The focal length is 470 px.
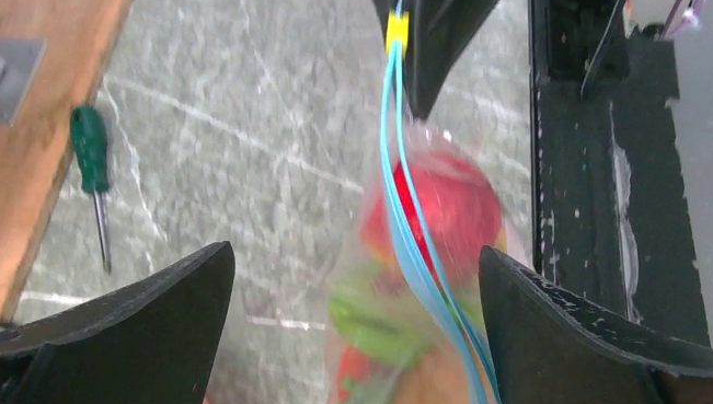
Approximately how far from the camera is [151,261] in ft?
1.301

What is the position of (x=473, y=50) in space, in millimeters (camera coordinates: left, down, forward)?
(-111, -143, 443)

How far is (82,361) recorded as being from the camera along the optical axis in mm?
74

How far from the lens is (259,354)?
0.359 metres

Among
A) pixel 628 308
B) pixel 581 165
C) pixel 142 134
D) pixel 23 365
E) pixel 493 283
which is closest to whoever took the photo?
pixel 23 365

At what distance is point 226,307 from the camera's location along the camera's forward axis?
14.6 centimetres

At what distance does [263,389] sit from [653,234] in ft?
1.047

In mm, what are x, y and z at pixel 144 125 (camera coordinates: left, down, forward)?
(198, -72, 448)

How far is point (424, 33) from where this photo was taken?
195mm

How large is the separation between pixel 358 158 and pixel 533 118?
0.160 meters

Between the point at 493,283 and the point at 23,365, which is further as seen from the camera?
the point at 493,283

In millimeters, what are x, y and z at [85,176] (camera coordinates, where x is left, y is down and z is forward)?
(233, -22, 414)

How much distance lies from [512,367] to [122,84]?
472mm

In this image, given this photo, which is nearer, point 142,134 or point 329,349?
point 329,349

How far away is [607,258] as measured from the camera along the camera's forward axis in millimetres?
355

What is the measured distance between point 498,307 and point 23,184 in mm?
448

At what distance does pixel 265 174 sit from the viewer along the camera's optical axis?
0.416 meters

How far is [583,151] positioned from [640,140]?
0.160 ft

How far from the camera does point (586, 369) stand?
0.072 meters

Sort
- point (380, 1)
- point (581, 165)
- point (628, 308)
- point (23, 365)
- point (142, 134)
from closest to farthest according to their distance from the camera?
point (23, 365) → point (380, 1) → point (628, 308) → point (581, 165) → point (142, 134)

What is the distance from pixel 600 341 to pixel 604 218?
33.1 cm

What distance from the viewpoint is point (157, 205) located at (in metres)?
0.415

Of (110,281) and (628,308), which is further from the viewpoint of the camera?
(110,281)
